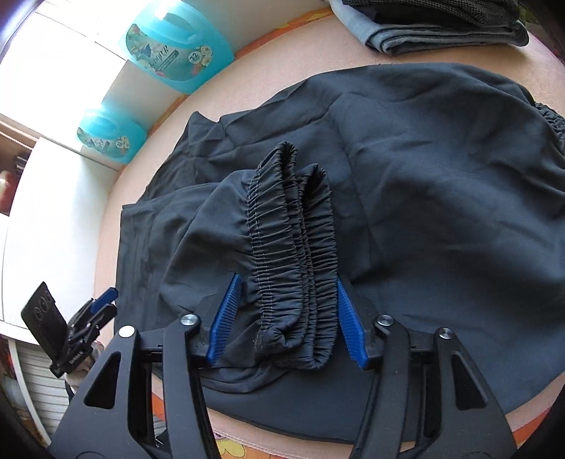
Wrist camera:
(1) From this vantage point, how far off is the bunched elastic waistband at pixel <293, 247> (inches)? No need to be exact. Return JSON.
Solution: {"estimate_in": 4}
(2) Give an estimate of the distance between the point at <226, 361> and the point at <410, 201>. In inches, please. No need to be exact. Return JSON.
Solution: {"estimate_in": 6}
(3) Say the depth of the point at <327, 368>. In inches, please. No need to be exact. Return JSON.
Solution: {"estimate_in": 4}
